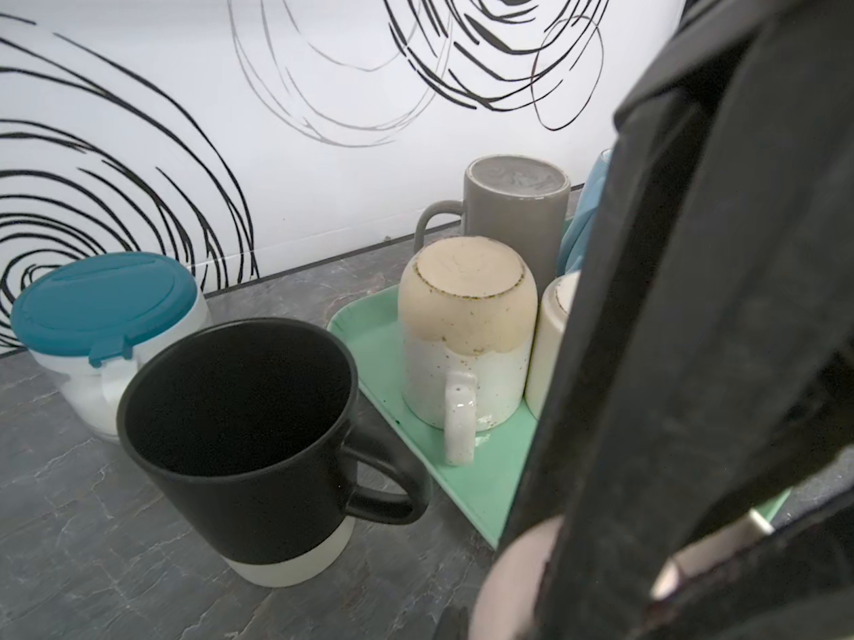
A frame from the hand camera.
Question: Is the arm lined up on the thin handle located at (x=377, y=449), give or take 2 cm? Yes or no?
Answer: No

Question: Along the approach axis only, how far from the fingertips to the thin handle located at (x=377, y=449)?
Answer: The thin handle located at (x=377, y=449) is 9.6 cm ahead.

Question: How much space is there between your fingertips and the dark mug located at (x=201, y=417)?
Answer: 18.4 cm from the fingertips.

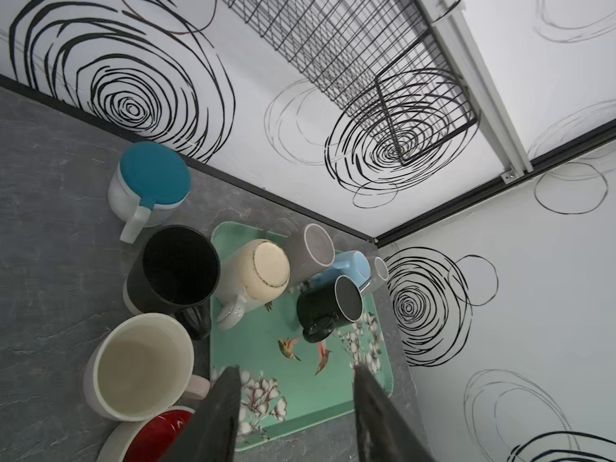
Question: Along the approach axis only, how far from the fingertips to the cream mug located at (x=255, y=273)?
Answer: The cream mug located at (x=255, y=273) is 24.1 cm ahead.

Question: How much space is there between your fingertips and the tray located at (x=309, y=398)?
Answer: 43.1 cm from the fingertips.

